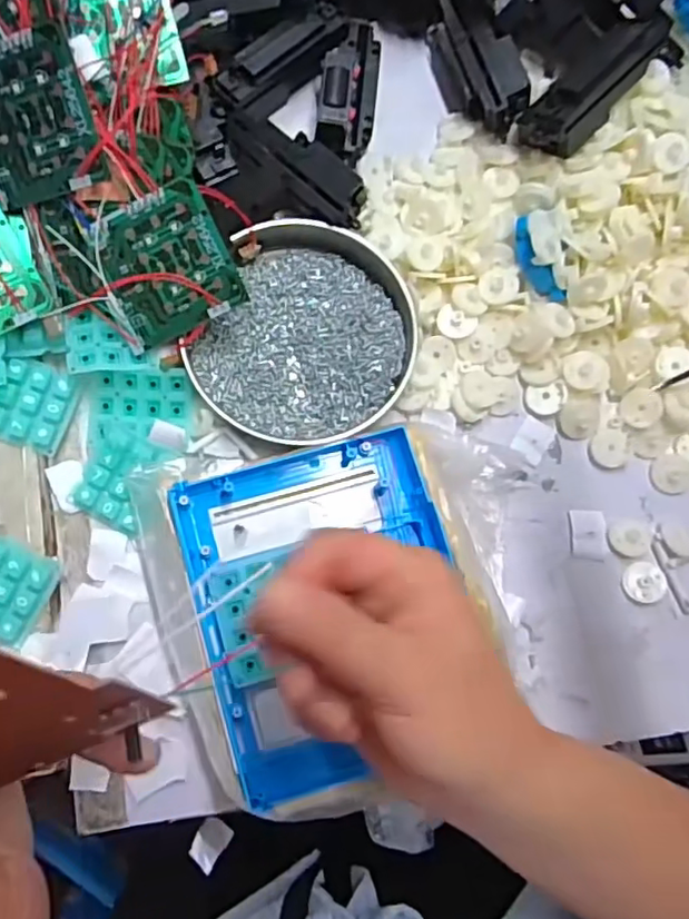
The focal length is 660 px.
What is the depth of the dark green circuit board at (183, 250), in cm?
36.5
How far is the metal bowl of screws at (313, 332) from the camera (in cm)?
40.0
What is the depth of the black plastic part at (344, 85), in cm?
41.8
